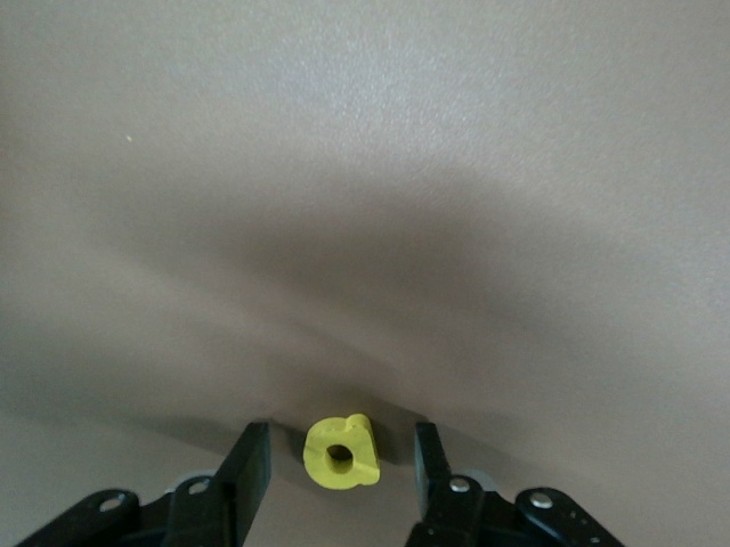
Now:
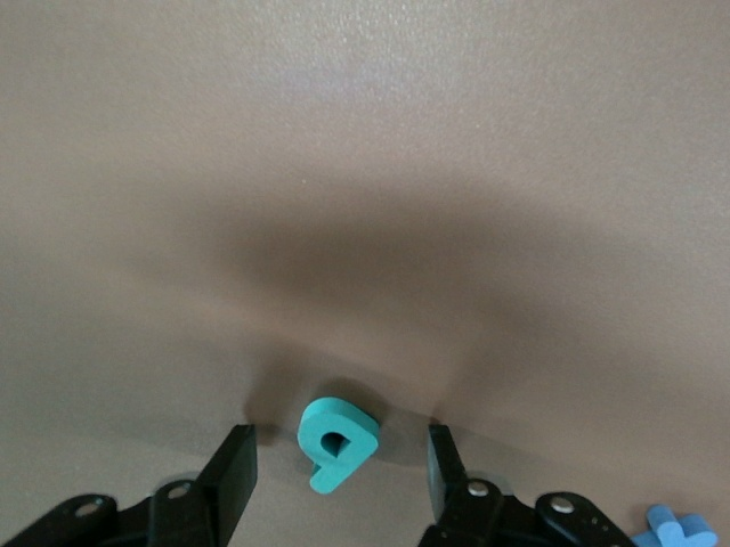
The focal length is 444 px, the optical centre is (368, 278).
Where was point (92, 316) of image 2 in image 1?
out of view
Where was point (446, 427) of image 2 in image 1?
moved
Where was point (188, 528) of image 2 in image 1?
on the gripper
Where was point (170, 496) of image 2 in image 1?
on the gripper
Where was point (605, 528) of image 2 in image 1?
on the gripper
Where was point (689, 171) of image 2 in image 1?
out of view
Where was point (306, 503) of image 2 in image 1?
out of view
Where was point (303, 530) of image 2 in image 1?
out of view
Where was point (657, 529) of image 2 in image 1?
out of view
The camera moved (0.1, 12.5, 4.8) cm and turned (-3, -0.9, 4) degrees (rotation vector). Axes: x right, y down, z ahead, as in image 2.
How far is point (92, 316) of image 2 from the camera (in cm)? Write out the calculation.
In image 1: out of view, so can't triangulate
Depth ≈ 14.0 cm
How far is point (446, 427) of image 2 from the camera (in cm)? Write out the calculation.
In image 1: it moved, so can't triangulate
Depth ≈ 14.9 cm
